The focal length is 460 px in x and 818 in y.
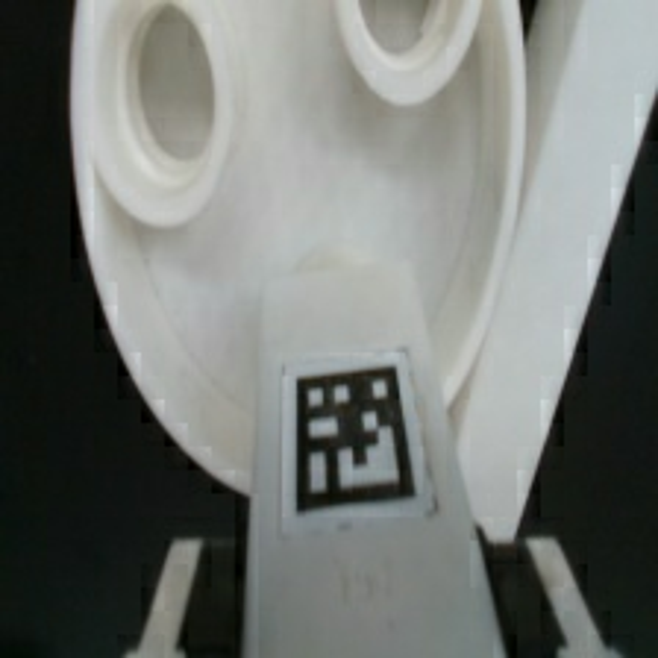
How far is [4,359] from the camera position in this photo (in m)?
0.15

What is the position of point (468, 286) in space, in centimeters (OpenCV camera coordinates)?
(3.4, -0.5, 11.6)

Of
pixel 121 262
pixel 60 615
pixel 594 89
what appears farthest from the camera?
pixel 60 615

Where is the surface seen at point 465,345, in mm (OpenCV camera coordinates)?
(31, 3, 111)

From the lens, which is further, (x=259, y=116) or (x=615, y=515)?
(x=615, y=515)

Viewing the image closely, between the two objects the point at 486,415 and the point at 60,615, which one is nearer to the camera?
the point at 486,415

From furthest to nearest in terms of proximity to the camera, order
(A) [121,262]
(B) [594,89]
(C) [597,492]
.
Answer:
1. (C) [597,492]
2. (A) [121,262]
3. (B) [594,89]

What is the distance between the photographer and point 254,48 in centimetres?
12.1

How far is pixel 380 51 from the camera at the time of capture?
0.11 meters

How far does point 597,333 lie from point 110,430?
15.7 cm

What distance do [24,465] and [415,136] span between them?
5.77 inches

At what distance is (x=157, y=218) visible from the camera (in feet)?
0.37

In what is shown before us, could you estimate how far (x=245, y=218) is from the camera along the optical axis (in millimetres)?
130

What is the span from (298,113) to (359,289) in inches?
1.63

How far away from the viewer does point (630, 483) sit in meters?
0.15

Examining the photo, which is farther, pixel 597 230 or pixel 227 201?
pixel 227 201

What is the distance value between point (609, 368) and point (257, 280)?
10.7 cm

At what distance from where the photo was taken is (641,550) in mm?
153

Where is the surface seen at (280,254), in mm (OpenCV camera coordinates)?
(-15, -11, 131)

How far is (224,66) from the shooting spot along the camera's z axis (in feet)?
0.35

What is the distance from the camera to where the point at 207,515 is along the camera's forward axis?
16.1 centimetres

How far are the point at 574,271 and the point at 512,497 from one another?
0.114ft
